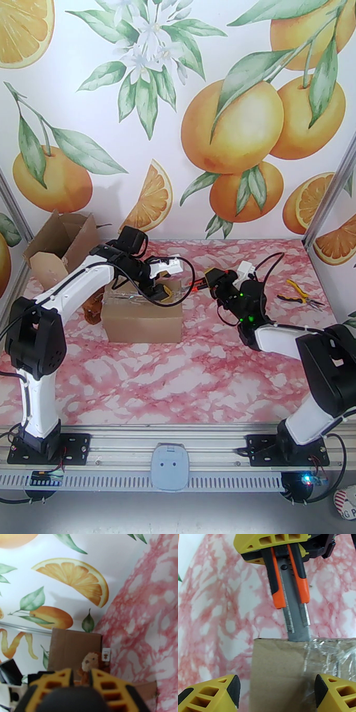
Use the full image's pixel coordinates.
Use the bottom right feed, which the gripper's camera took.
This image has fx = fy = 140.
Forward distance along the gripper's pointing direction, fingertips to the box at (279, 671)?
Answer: 1.1 cm
